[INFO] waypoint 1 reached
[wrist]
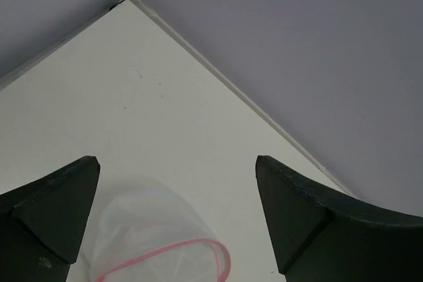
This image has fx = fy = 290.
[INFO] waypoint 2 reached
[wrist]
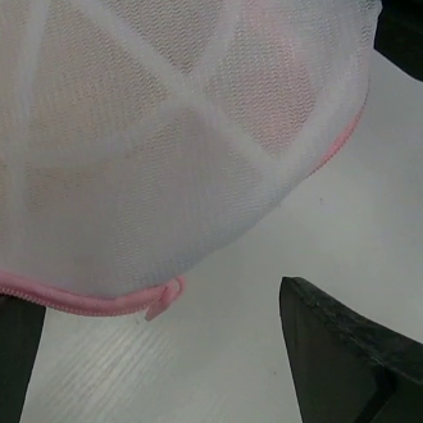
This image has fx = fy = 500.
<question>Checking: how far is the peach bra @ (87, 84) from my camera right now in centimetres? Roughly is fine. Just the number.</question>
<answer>11</answer>
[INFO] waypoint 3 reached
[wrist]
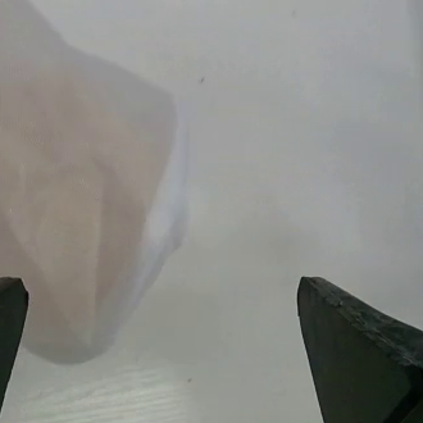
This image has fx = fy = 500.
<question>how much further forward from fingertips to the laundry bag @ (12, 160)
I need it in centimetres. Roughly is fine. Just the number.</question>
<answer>16</answer>
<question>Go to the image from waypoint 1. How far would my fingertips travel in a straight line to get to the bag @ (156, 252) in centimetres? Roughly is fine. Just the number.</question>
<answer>22</answer>
